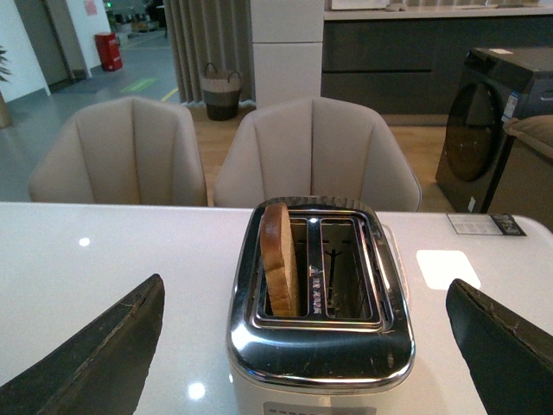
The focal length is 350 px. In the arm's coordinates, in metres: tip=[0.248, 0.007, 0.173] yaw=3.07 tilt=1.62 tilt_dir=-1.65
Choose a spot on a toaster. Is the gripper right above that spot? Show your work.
Toaster: at (320, 345)
Spot straight below the gripper: below the picture
Error right in the picture: about 0.021 m
Error up in the picture: about 0.107 m
Picture right, in the arm's axes = (cos(yaw), sin(yaw)) = (cos(3.07), sin(3.07)) = (-0.997, 0.072)
Picture up, in the arm's axes = (-sin(yaw), cos(yaw)) = (-0.072, -0.997)
Move = error right * picture right + error up * picture up = 0.021 * (-0.997, 0.072) + 0.107 * (-0.072, -0.997) = (-0.029, -0.105) m
Target = tip + move = (0.248, 0.007) + (-0.029, -0.105) = (0.219, -0.098) m
Distance to move = sqrt((-0.029)^2 + (-0.105)^2) = 0.109 m
Lined up (within 0.02 m)? 0.109 >= 0.02, so no
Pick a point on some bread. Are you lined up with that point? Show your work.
Bread: at (280, 258)
Spot straight below the gripper: below the picture
Error right in the picture: about -0.008 m
Error up in the picture: about 0.167 m
Picture right, in the arm's axes = (cos(yaw), sin(yaw)) = (cos(3.07), sin(3.07)) = (-0.997, 0.072)
Picture up, in the arm's axes = (-sin(yaw), cos(yaw)) = (-0.072, -0.997)
Move = error right * picture right + error up * picture up = -0.008 * (-0.997, 0.072) + 0.167 * (-0.072, -0.997) = (-0.004, -0.167) m
Target = tip + move = (0.248, 0.007) + (-0.004, -0.167) = (0.244, -0.160) m
Distance to move = sqrt((-0.004)^2 + (-0.167)^2) = 0.167 m
Lined up (within 0.02 m)? 0.167 >= 0.02, so no
